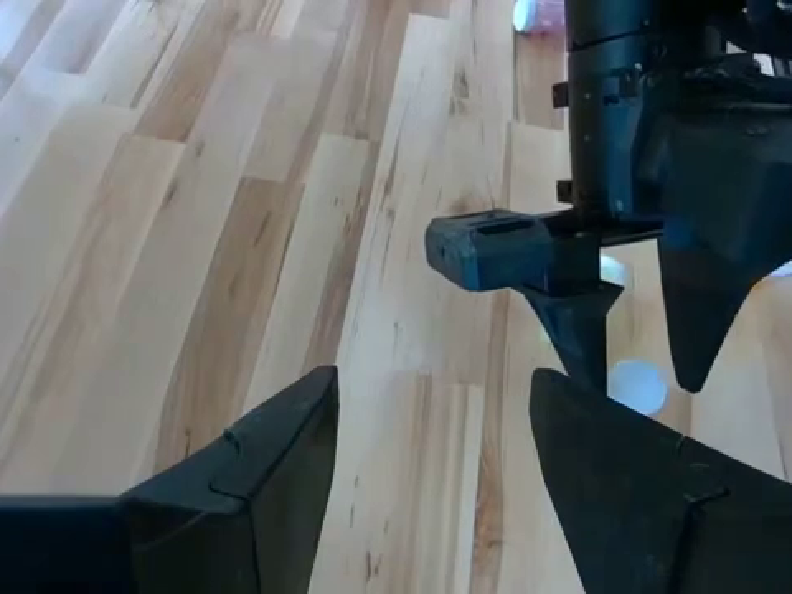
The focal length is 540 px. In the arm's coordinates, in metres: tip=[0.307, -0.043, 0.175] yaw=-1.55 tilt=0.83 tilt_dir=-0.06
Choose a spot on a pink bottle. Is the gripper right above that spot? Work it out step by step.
Pink bottle: pixel (542, 25)
Where the gripper would land: (386, 504)
Error right in the image: about 0.124 m
Error up in the image: about 0.367 m
Image right, in the arm's axes = (cos(yaw), sin(yaw)) = (cos(-1.55), sin(-1.55)) = (0.021, -1.000)
Image up, in the arm's axes = (-sin(yaw), cos(yaw)) = (1.000, 0.021)
Move = error right * image right + error up * image up = 0.124 * (0.021, -1.000) + 0.367 * (1.000, 0.021) = (0.370, -0.116) m
Target = tip + move = (0.307, -0.043) + (0.370, -0.116) = (0.677, -0.159) m
Distance to move = sqrt(0.370^2 + (-0.116)^2) = 0.388 m
Lined up (within 0.02 m)? 0.388 >= 0.02, so no
